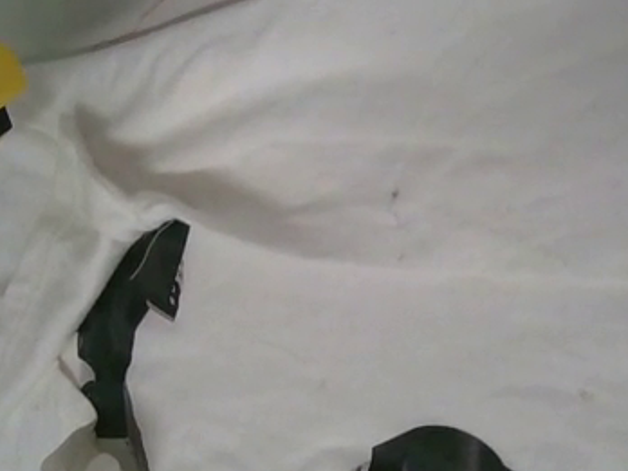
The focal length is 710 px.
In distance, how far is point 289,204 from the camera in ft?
0.759

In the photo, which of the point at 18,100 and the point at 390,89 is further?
the point at 18,100

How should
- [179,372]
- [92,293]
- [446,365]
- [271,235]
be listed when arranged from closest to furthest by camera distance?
1. [446,365]
2. [271,235]
3. [179,372]
4. [92,293]

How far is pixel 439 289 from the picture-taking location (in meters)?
0.189

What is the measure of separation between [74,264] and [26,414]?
96 mm

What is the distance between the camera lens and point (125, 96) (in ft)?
0.992

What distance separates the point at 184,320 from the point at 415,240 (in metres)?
0.113

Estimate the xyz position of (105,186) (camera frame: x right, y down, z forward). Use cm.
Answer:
(-8.8, -2.0, 31.1)

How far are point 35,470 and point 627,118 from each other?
0.330 m

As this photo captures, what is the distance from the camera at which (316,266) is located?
0.222 metres

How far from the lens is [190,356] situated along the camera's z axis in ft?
0.886

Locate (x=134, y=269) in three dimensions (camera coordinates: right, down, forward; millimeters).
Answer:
(-73, 14, 296)

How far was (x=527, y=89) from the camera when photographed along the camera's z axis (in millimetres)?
171

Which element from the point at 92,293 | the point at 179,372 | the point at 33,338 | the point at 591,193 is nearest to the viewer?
the point at 591,193

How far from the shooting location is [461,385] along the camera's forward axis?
184 mm

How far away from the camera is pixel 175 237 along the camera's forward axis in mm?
276

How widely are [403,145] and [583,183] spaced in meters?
0.055

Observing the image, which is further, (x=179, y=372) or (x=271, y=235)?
(x=179, y=372)

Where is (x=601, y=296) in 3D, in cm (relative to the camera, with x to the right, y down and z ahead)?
(6.6, 1.4, 15.7)

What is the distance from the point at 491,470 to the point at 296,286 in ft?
0.279

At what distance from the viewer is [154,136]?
287 mm

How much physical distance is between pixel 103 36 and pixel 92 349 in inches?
5.35
